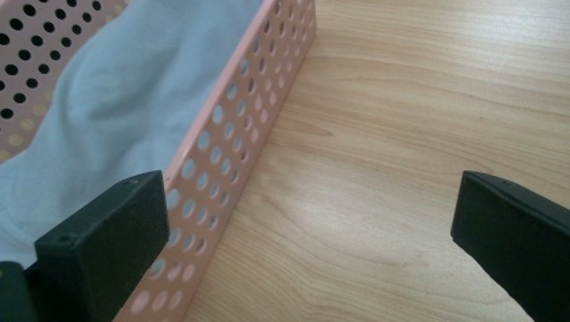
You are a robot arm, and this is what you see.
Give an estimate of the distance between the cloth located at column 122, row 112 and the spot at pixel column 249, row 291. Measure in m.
Best guess: 0.142 meters.
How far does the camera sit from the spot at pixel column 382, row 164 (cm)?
18.5 centimeters from the camera.
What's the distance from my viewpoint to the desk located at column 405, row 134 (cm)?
It's 19.0 centimeters away.
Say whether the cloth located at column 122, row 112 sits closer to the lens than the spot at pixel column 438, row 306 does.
no
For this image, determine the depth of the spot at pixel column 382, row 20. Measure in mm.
About 234 millimeters.
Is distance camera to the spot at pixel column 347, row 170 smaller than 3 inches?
no
